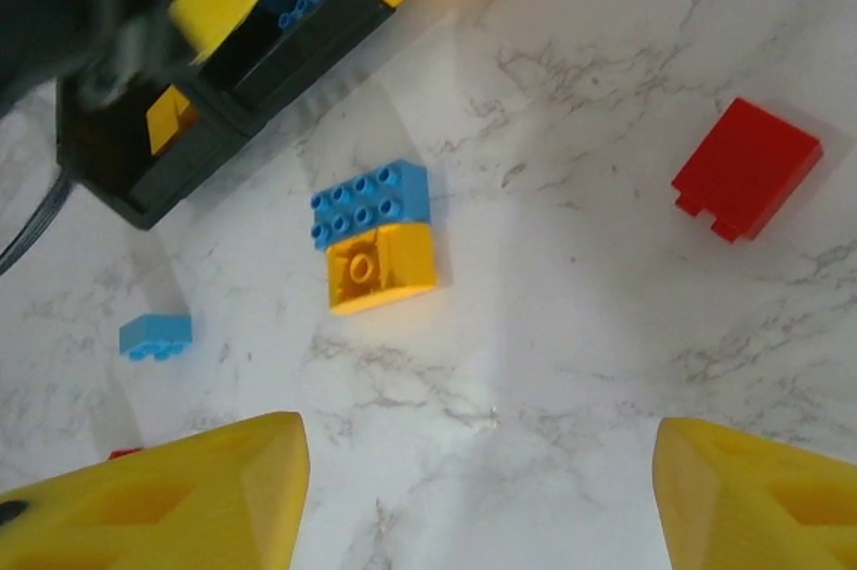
If someone denied that the small blue lego at pixel [156, 336] is farther from the camera than the red lego at pixel [744, 167], would they be wrong or right? -> Wrong
Would the left-right distance between the small blue lego at pixel [156, 336] and the yellow lego at pixel [384, 266] start shrinking if the small blue lego at pixel [156, 336] rolled toward the right of the picture? -> Yes
Reading the photo row by row from the top, which of the small blue lego at pixel [156, 336] or the red lego at pixel [744, 167] would you reach first? -> The red lego
Would a stick that only spans the distance from the camera to the red lego at pixel [744, 167] be long enough to touch the small blue lego at pixel [156, 336] from the camera? -> No
If this photo were rotated 90 degrees counterclockwise, would the small blue lego at pixel [156, 336] end up below or above the red lego at pixel [744, 167]? -> Below
Suppose the yellow lego at pixel [384, 266] got nudged directly away from the red lego at pixel [744, 167]. Would it move to the left or right in the image? -> Left
